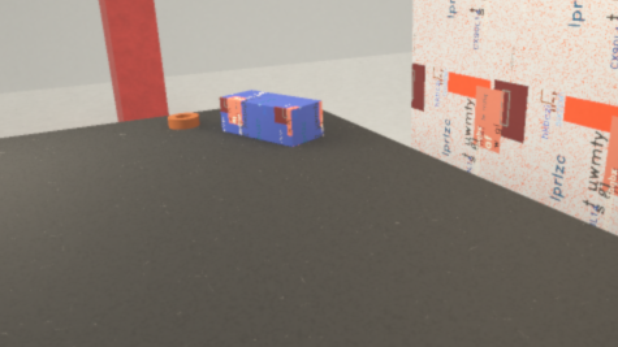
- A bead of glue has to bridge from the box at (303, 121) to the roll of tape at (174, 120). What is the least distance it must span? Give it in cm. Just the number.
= 6.8
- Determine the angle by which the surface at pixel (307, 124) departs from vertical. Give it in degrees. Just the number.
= 0
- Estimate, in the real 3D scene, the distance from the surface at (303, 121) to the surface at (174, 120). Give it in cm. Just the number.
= 27.6
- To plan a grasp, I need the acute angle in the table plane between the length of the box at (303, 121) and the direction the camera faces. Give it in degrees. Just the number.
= 47
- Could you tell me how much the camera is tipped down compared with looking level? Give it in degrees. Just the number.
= 20
